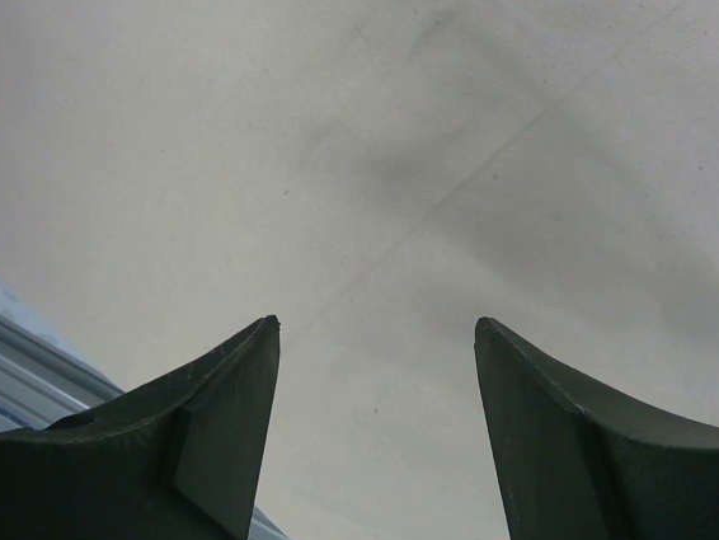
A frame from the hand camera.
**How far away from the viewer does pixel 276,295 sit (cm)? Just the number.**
24.5

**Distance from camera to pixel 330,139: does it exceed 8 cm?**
yes

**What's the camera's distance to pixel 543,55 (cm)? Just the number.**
15.9

